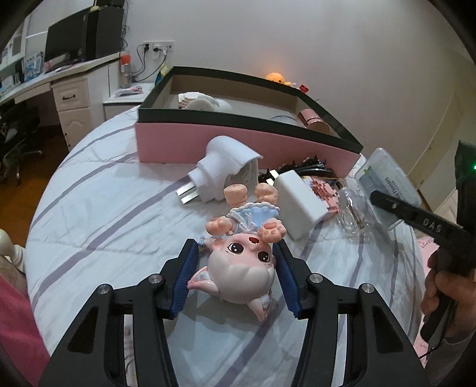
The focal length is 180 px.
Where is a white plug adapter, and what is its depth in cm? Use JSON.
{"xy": [220, 167], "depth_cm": 13.9}
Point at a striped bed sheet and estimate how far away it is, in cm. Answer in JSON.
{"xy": [104, 226], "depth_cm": 11.5}
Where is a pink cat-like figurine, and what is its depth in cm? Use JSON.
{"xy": [241, 265], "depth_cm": 8.7}
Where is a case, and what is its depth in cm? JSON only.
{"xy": [387, 176], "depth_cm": 15.7}
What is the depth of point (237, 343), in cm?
8.6
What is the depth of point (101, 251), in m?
0.10
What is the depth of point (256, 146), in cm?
18.2
